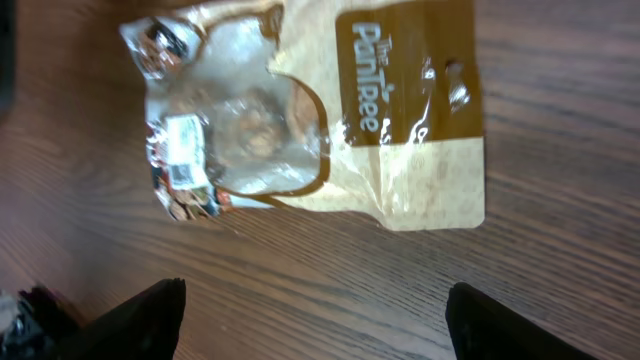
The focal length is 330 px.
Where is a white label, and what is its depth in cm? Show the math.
Location: (185, 140)
Endpoints: (181, 115), (189, 188)
Size in the image = √((189 - 181)² + (188 - 115)²) = 73 px
True size ≈ 5.1 cm
Depth = focal length × true size / size in the image = 330 × 5.1 / 73 = 23.1 cm
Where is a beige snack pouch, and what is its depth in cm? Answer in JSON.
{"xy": [314, 96], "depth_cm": 17.6}
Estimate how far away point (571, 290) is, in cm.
14.5
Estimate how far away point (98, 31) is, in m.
0.311
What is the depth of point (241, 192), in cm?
21.2
